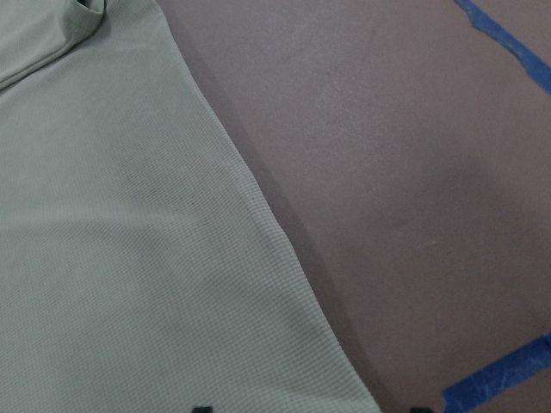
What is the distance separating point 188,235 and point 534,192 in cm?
16.4

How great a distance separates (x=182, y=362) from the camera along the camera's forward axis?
0.617 ft

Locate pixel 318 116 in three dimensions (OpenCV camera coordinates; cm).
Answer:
(2.3, -4.9, 21.8)

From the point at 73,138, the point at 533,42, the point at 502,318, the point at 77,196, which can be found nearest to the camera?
the point at 502,318

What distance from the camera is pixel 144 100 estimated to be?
0.262m

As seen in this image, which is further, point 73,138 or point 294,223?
point 73,138

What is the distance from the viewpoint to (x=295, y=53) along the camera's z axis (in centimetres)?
23.9

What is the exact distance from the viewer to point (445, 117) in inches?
7.66

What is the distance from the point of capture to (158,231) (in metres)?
0.219

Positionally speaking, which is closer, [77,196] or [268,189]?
[268,189]

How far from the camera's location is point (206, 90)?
25.1 cm

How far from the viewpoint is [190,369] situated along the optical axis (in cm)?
18.6

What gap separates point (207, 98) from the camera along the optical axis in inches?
9.77

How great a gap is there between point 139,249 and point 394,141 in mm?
148

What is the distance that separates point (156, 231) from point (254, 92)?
0.100m

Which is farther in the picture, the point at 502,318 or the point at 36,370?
the point at 36,370

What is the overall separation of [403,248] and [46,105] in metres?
0.271

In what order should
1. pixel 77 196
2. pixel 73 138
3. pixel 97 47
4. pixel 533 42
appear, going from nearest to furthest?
pixel 533 42 < pixel 77 196 < pixel 73 138 < pixel 97 47

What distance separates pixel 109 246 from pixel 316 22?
0.181 m

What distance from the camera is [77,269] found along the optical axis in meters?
0.229

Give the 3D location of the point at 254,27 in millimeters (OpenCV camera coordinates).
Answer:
(-14, -115, 258)

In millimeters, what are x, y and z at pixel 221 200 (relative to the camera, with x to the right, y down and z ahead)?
(-29, -3, 213)

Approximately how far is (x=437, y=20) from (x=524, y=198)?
0.360 ft
